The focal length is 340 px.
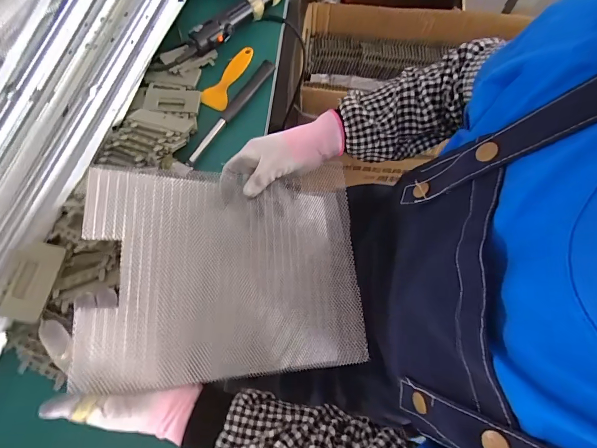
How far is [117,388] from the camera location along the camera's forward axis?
1.137ft

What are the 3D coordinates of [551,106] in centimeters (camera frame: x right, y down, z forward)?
(16.4, -7.6, 22.6)

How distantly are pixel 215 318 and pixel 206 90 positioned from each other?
36.5 centimetres

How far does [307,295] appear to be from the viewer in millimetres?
445

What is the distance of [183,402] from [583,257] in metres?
0.374

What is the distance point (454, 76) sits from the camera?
0.410m

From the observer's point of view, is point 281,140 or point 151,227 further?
point 281,140

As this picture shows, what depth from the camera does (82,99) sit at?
47.6cm

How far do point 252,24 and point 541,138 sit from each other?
1.726 ft

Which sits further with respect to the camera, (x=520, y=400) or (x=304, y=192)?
(x=304, y=192)

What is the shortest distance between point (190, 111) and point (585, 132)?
1.594ft

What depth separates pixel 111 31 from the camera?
51.4 cm

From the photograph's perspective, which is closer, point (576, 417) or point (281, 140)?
point (576, 417)

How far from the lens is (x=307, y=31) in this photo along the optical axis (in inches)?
31.68

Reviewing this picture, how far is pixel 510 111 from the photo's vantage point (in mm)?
250

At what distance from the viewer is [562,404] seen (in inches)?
7.19

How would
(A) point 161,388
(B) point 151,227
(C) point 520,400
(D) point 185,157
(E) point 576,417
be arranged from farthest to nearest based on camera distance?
(D) point 185,157 → (B) point 151,227 → (A) point 161,388 → (C) point 520,400 → (E) point 576,417

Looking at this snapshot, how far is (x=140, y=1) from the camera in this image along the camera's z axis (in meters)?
0.533

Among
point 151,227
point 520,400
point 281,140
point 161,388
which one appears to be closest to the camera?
point 520,400

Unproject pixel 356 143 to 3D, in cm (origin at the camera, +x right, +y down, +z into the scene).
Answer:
(7.4, -10.4, 44.3)

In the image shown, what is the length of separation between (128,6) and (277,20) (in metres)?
0.247

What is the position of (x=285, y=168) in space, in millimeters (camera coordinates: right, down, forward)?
(-17, -71, 441)

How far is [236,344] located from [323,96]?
1.695 feet
